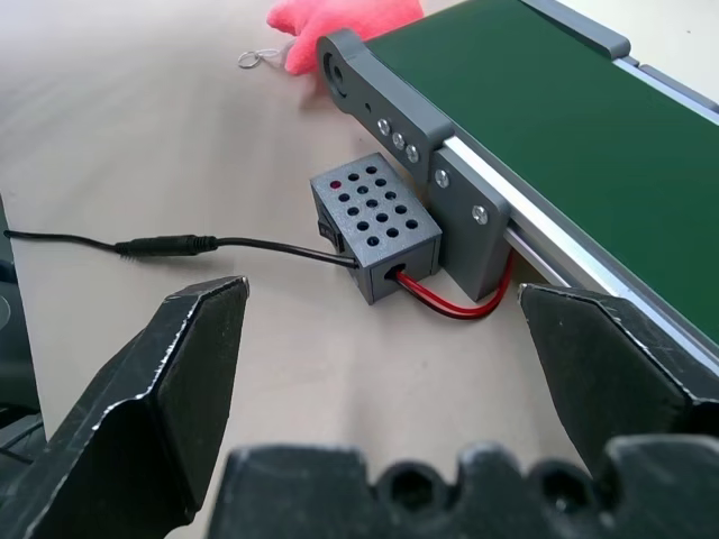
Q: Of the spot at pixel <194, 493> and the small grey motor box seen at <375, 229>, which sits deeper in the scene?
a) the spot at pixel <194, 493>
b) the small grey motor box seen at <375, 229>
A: b
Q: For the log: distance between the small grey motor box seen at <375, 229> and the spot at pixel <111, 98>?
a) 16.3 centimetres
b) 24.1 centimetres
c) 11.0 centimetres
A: b
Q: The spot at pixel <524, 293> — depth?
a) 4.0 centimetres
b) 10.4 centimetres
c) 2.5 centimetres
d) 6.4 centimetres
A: b
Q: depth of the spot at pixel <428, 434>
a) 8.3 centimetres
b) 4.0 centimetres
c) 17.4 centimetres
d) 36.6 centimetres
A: c
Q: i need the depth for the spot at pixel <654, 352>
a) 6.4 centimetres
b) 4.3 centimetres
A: a
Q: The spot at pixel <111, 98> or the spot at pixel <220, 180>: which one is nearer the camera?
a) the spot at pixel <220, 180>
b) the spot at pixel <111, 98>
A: a
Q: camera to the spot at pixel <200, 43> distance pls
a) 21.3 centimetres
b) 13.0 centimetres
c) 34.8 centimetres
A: c
